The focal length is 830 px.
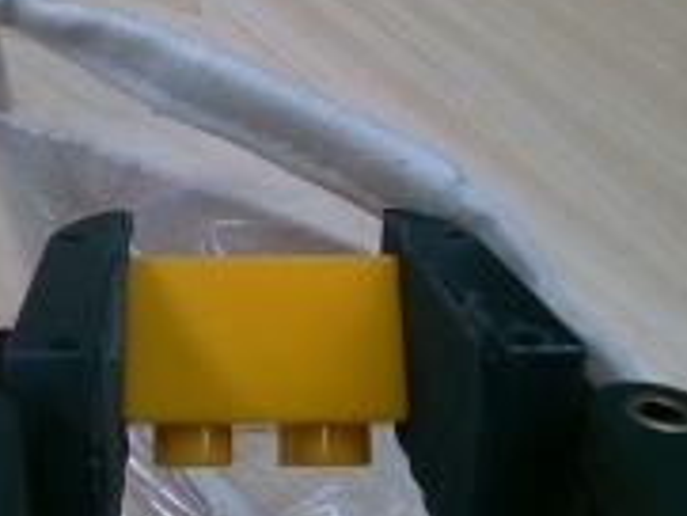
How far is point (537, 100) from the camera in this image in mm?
363

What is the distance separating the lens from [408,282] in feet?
0.319

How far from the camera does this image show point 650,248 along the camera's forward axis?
338mm

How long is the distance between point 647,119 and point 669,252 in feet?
0.201

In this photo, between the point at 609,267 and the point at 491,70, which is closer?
the point at 609,267

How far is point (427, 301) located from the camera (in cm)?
9.1

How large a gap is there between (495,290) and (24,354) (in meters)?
0.047

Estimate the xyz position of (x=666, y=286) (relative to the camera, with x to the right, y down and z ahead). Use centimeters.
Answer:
(11.6, 1.0, 33.2)

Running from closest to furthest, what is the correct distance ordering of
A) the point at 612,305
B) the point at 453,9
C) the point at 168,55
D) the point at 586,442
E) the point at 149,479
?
the point at 586,442 < the point at 168,55 < the point at 149,479 < the point at 612,305 < the point at 453,9

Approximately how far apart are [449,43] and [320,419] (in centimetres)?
30.2

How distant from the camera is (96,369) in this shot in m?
0.071

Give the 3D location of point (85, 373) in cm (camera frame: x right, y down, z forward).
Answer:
(-2.3, 1.0, 7.1)

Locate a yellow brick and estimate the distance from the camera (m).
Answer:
(259, 335), 0.094 m

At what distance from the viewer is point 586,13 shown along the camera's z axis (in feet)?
1.277

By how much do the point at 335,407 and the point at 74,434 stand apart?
0.106 ft

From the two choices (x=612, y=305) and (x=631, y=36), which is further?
(x=631, y=36)

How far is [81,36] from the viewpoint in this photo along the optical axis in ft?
0.329

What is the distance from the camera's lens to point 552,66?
37.2cm
